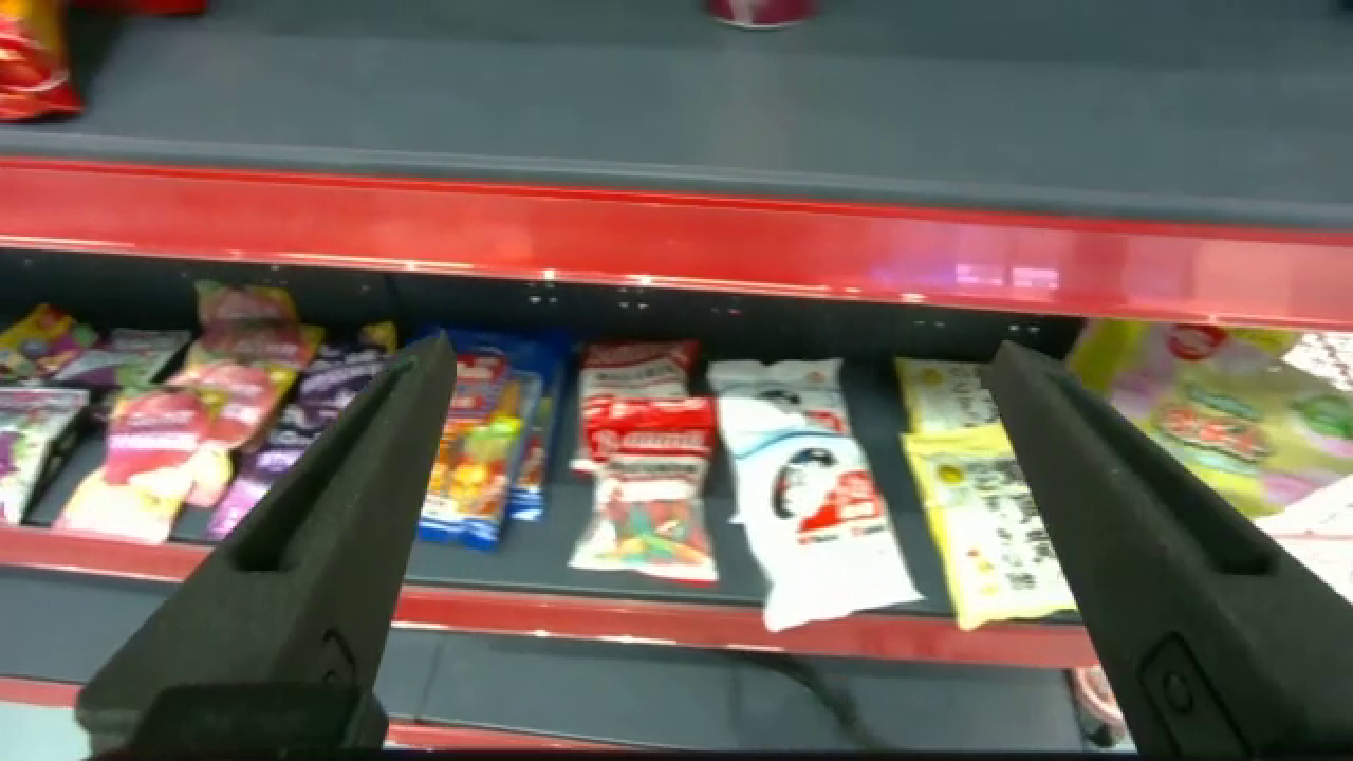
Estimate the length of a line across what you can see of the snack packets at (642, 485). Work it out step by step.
True span ~ 16.6 cm
Endpoints: (642, 400), (642, 571)
Apparent span = 571 - 400 = 171 px
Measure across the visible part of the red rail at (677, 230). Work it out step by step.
True span ~ 3.8 cm
Endpoints: (674, 288), (679, 196)
Apparent span = sqrt((679 - 674)**2 + (288 - 196)**2) = 92 px
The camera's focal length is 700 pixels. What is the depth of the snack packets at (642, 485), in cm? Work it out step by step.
Depth = focal length * true span / apparent span = 700 * 16.6 / 171 = 68.0 cm
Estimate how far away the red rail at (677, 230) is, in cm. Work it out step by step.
Depth = focal length * true span / apparent span = 700 * 3.8 / 92 = 28.9 cm
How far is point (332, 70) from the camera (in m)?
0.359
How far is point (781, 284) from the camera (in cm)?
29.3
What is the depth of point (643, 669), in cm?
94.0
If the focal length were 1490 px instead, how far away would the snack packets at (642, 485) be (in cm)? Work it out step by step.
Depth = focal length * true span / apparent span = 1490 * 16.6 / 171 = 144.6 cm
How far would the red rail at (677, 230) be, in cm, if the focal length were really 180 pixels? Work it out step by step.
Depth = focal length * true span / apparent span = 180 * 3.8 / 92 = 7.4 cm
